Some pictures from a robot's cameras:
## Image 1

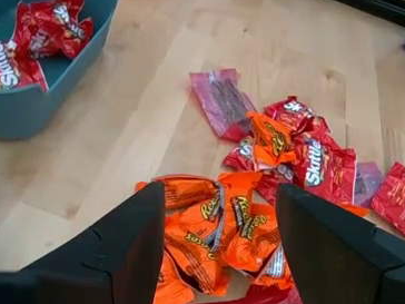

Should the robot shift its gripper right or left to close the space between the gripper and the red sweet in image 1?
Right

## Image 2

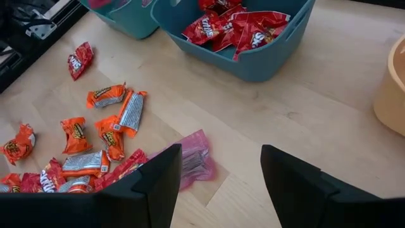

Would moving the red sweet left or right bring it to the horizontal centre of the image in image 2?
Right

